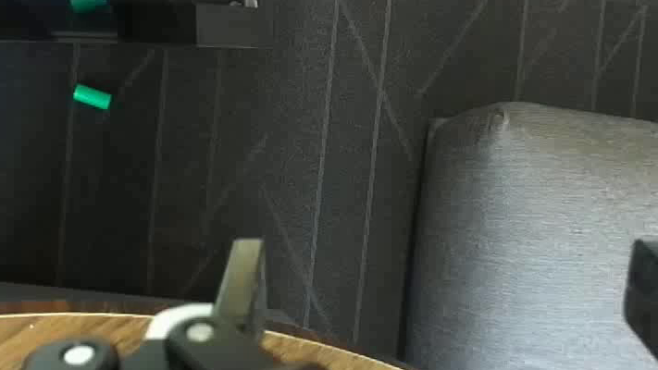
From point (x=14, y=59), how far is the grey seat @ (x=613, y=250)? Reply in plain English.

About 107.1 cm, straight-line.

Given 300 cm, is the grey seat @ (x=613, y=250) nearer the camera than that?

yes

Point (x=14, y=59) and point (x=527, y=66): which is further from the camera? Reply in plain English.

Point (x=527, y=66), by depth.

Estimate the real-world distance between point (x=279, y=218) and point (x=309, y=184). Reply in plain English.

~9.0 cm

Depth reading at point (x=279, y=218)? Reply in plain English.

134.4 cm, roughly.

